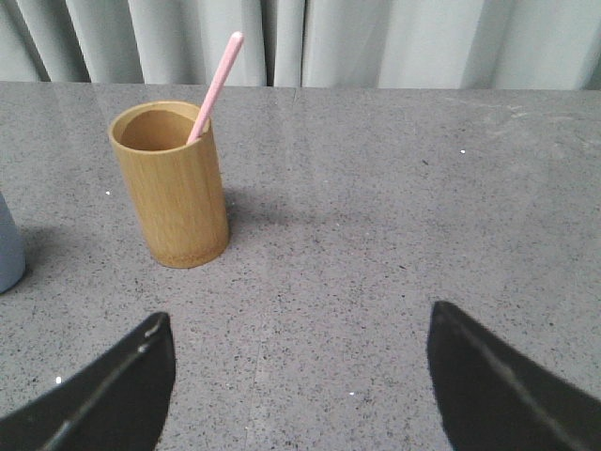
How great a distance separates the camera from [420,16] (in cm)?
64.5

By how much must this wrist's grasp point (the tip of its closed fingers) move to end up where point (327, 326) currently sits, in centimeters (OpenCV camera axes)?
(2.1, 5.9, 26.1)

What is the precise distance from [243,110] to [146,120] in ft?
0.86

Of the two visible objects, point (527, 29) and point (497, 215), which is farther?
point (527, 29)

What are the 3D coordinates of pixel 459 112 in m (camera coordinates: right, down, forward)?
(0.220, -0.139, 0.630)

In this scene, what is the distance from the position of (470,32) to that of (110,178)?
1.646 ft

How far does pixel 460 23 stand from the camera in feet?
2.06

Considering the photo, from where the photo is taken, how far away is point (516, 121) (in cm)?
61.0

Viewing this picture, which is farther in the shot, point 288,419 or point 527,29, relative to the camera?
point 527,29

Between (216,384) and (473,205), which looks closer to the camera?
(216,384)

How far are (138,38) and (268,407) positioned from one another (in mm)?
558

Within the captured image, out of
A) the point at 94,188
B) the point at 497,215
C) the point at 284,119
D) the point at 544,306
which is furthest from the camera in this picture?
the point at 284,119

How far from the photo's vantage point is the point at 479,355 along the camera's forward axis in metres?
0.09

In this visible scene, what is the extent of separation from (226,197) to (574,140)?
1.415ft

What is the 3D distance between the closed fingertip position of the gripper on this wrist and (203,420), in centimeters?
24.3

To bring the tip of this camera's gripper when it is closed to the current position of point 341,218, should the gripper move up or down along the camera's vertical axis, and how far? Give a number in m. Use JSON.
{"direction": "up", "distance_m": 0.028}

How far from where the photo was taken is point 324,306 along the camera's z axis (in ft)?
1.29

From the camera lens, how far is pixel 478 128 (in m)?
0.60

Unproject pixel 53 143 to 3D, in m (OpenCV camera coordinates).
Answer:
(-0.307, -0.090, 0.586)

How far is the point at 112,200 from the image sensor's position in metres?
0.50

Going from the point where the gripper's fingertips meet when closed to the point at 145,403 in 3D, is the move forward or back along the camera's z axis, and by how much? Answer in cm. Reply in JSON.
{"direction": "back", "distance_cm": 2.4}

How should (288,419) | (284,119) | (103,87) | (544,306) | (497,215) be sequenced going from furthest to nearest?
1. (103,87)
2. (284,119)
3. (497,215)
4. (544,306)
5. (288,419)

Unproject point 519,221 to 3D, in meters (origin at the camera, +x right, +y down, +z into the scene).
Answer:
(0.223, 0.007, 0.468)

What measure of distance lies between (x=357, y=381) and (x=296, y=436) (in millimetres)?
59

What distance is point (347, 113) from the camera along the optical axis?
2.079 ft

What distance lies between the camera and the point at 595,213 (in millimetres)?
475

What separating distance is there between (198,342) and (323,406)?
0.361 ft
